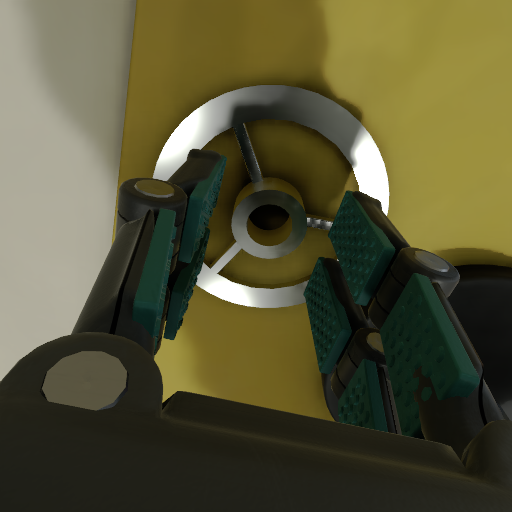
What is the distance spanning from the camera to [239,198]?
152mm

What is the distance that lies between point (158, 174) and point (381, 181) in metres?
0.095

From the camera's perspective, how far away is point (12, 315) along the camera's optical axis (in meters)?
0.209

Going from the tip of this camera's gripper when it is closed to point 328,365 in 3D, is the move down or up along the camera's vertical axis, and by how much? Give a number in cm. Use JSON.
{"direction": "down", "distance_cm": 3.7}

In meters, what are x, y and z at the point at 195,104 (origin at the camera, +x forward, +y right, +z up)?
(0.142, -0.024, 0.060)

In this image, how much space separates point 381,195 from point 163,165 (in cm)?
9.5

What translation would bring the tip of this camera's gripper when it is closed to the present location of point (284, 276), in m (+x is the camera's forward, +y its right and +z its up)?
(0.053, 0.010, -0.012)

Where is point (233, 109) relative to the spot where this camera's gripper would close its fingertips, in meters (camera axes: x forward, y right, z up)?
(0.010, -0.014, 0.056)

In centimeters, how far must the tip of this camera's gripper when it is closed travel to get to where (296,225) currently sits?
2.7

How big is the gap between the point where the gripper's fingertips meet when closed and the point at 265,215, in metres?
0.040

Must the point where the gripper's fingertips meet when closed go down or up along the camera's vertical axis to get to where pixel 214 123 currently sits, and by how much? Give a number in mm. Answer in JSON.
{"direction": "up", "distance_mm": 51}

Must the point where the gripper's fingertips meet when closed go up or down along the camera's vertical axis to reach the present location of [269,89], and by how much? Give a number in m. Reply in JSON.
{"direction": "up", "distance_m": 0.062}

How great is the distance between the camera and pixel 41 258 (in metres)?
0.189

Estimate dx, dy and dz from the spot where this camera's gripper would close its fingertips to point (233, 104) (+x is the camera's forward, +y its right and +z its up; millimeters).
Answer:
(9, -13, 57)

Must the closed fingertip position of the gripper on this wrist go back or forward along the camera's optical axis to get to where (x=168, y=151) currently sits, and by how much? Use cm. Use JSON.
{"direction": "forward", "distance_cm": 1.8}

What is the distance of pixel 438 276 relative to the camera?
0.283ft

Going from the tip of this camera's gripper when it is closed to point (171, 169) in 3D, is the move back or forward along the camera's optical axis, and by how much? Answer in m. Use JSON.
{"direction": "forward", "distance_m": 0.022}

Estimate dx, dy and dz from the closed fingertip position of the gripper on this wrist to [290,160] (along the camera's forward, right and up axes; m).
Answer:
(0.023, 0.010, 0.039)

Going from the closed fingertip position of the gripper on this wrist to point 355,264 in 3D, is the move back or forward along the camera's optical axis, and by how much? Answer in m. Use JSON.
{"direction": "back", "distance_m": 0.019}

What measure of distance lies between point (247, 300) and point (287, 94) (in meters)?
0.099
